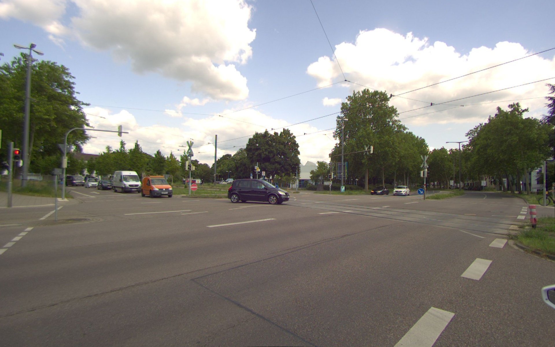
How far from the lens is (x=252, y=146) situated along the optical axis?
60.2 m

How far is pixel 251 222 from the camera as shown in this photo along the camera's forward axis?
31.1 feet

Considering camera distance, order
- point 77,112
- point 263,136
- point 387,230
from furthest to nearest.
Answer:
point 263,136
point 77,112
point 387,230

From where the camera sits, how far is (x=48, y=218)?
9.34 m

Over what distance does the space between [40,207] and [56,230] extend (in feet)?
27.2

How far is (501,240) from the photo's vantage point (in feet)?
23.4

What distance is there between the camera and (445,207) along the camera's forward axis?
16592mm

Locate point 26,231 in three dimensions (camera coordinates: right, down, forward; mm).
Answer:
(-6345, 1346, 7127)

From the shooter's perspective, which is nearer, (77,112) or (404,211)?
(404,211)

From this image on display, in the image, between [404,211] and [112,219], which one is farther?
[404,211]

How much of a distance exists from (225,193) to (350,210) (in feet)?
29.0

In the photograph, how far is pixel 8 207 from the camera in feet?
44.5

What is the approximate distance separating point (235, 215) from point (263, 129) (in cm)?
5031

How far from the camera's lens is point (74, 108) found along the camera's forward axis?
29.6 m

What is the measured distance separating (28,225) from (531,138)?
53.1 metres

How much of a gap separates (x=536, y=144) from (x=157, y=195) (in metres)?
50.5

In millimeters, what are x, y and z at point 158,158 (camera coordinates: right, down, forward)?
(-24723, -3374, 57922)

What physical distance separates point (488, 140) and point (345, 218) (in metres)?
42.9

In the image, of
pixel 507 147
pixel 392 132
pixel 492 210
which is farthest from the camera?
pixel 392 132

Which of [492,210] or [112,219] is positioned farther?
[492,210]

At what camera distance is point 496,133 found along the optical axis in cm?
4118

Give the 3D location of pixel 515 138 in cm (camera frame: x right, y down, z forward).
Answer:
(3412, -518, 4111)

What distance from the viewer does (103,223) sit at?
8.71m
